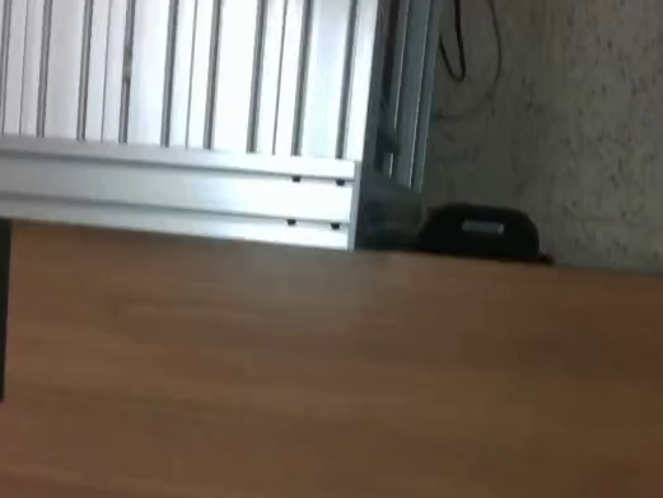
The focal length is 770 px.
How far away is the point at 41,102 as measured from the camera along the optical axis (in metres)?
0.555

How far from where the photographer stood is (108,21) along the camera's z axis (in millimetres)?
546

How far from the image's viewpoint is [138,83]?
0.542 metres

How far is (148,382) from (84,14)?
0.888ft

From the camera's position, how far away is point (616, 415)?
53.7 centimetres

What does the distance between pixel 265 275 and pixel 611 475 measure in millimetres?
282

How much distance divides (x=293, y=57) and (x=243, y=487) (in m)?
0.317

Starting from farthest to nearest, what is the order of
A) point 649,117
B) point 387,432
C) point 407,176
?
point 649,117 → point 407,176 → point 387,432

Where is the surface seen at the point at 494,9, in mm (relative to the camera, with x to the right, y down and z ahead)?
(271, -398, 1317)

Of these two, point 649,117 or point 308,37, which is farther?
point 649,117

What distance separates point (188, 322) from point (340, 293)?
119 millimetres

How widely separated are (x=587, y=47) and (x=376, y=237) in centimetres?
83.5

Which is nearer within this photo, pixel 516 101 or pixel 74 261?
pixel 74 261

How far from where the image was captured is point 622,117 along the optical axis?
4.203 ft

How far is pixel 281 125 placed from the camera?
527mm

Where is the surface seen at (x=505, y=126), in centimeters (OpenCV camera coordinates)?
(29.2, -20.5, 131.4)

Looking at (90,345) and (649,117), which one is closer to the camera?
(90,345)

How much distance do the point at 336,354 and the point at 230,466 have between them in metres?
0.120

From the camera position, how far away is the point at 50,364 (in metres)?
0.610

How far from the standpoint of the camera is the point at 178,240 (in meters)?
0.587

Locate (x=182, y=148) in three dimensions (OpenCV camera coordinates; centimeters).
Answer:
(-10.2, -6.9, 53.5)

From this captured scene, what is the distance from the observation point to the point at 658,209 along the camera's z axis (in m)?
1.271

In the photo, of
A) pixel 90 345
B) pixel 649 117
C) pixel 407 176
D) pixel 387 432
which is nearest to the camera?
pixel 387 432
